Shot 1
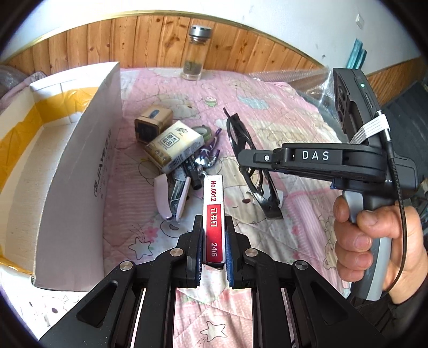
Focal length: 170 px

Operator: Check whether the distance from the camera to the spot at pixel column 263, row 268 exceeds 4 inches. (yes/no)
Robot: no
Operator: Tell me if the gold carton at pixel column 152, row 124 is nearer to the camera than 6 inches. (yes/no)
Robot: no
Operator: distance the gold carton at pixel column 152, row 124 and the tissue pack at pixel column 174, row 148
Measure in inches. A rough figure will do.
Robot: around 2 inches
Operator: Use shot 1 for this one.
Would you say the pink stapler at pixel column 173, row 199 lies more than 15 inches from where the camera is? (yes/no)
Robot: no
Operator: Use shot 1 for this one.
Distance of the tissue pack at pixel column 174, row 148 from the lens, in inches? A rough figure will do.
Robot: around 9 inches
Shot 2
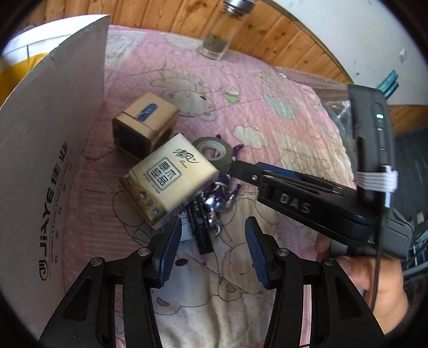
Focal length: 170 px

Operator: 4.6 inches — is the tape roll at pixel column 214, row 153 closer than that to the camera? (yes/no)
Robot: no
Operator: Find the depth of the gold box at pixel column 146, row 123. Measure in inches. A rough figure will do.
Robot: around 5 inches
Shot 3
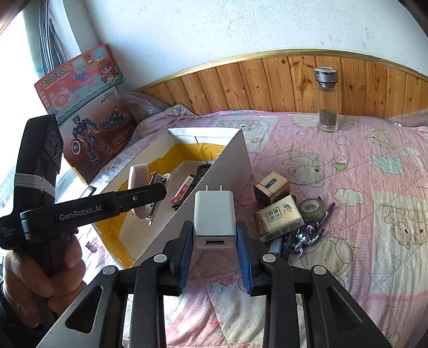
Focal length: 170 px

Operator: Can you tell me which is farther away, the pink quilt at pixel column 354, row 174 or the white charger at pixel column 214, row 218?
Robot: the pink quilt
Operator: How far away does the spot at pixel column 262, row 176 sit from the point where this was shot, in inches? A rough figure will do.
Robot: around 15 inches
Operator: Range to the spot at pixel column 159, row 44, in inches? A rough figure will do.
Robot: around 23 inches
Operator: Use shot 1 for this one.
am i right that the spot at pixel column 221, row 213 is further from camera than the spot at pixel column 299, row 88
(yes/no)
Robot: no
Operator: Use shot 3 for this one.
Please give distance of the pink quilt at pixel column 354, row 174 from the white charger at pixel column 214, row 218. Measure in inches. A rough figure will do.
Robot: around 14 inches
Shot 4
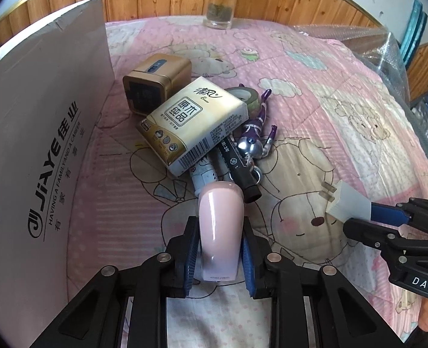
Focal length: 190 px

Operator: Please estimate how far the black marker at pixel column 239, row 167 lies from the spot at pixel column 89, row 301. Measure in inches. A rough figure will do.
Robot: around 5 inches
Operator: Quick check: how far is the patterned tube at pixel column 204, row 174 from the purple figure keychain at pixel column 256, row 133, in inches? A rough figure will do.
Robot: around 2 inches
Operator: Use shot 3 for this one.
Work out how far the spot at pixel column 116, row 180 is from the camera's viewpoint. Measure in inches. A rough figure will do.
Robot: around 14 inches
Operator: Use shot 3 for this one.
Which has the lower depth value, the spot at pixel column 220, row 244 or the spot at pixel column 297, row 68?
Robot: the spot at pixel column 220, row 244
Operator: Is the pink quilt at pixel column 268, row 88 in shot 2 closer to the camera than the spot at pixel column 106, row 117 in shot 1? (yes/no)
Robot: no
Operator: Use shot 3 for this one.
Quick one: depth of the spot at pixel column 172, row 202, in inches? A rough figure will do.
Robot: around 15 inches
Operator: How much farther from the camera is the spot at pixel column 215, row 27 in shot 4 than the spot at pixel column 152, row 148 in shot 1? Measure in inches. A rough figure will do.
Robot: 4 inches
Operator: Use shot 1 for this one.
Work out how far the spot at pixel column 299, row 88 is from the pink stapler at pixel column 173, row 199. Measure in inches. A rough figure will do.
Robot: around 35 inches
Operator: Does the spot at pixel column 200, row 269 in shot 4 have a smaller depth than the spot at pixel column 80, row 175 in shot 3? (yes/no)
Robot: yes
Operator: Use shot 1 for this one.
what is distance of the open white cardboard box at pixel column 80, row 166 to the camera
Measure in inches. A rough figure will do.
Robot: around 5 inches
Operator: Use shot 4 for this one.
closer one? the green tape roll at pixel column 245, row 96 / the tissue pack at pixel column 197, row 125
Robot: the tissue pack
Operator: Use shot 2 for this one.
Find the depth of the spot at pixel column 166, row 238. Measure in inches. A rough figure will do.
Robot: around 4 inches
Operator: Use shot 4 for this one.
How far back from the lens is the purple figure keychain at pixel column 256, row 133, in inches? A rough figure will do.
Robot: around 6 inches
